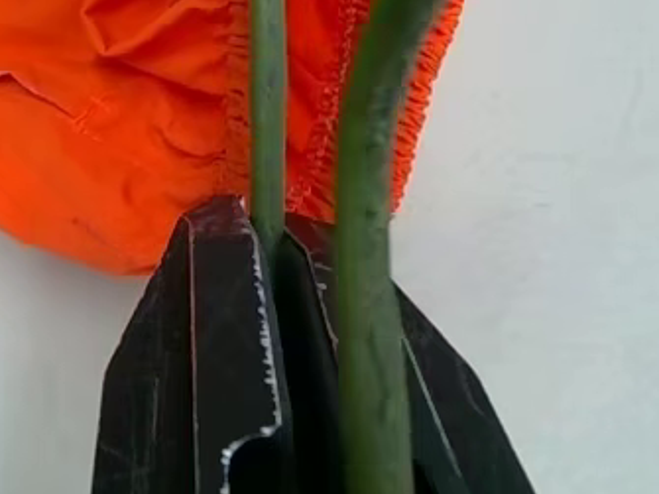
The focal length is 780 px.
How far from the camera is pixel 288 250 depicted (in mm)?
80

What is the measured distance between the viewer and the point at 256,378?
62mm

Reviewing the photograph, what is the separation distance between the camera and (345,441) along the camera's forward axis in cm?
6.3

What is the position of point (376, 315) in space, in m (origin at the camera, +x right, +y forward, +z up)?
(0.004, 0.065, -0.006)

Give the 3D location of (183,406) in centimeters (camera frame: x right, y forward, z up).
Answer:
(-1.1, 6.1, -1.3)

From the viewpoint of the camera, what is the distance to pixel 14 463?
0.615ft

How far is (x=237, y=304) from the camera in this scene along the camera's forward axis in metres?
0.067

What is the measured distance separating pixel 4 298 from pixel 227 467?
148 mm

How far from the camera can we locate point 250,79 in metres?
0.087

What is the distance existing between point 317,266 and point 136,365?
19 mm

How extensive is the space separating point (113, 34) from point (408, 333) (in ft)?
0.347

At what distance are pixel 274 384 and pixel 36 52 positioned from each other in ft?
0.377

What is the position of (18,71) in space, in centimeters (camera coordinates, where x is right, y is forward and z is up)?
(-6.3, 15.0, 3.6)

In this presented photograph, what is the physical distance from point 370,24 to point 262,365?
1.10 inches

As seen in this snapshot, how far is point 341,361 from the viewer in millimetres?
65

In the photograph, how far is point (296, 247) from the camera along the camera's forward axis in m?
0.078

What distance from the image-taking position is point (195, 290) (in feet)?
0.224
